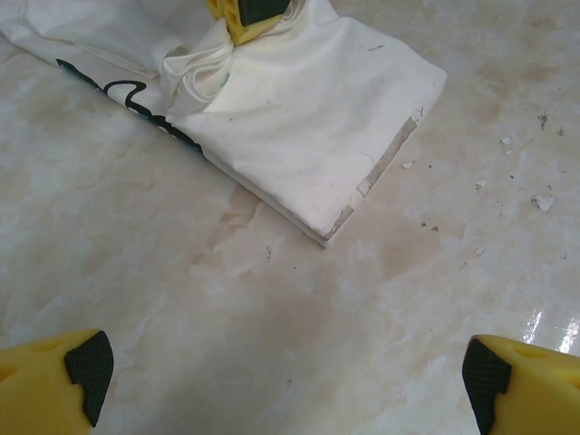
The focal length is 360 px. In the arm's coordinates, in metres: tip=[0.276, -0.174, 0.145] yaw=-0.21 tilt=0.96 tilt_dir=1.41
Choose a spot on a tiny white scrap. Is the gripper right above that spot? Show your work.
Tiny white scrap: pixel (542, 203)
Spot straight below the gripper: (299, 386)
Gap right in the image ≈ 0.174 m
Gap up in the image ≈ 0.118 m
Image right, in the arm's axes = (cos(yaw), sin(yaw)) = (cos(-0.21), sin(-0.21)) = (0.978, -0.208)
Image up, in the arm's axes = (-sin(yaw), cos(yaw)) = (0.208, 0.978)
Move = gap right × image right + gap up × image up = 0.174 × (0.978, -0.208) + 0.118 × (0.208, 0.978) = (0.195, 0.079) m
New position = tip + move = (0.276, -0.174) + (0.195, 0.079) = (0.471, -0.095) m
Length of the move = √(0.195² + 0.079²) = 0.210 m
Lined up (within 0.02 m)? 0.210 ≥ 0.02, so no
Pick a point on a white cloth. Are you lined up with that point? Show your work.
White cloth: pixel (304, 122)
Spot straight below the gripper: (299, 386)
Gap right in the image ≈ 0.007 m
Gap up in the image ≈ 0.174 m
Image right, in the arm's axes = (cos(yaw), sin(yaw)) = (cos(-0.21), sin(-0.21)) = (0.978, -0.208)
Image up, in the arm's axes = (-sin(yaw), cos(yaw)) = (0.208, 0.978)
Move = gap right × image right + gap up × image up = 0.007 × (0.978, -0.208) + 0.174 × (0.208, 0.978) = (0.043, 0.169) m
New position = tip + move = (0.276, -0.174) + (0.043, 0.169) = (0.319, -0.005) m
Length of the move = √(0.043² + 0.169²) = 0.174 m
Lined up (within 0.02 m)? 0.174 ≥ 0.02, so no
